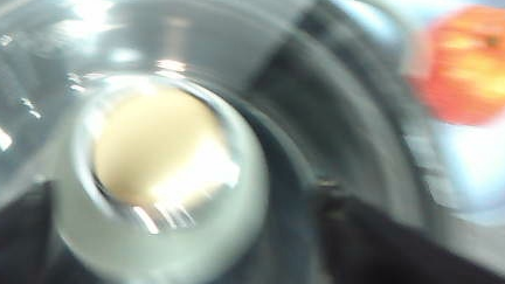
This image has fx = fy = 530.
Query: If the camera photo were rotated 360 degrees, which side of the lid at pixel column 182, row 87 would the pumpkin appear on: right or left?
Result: right
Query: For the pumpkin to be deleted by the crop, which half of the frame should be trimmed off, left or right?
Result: right
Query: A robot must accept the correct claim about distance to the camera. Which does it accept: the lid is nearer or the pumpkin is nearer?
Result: the lid is nearer
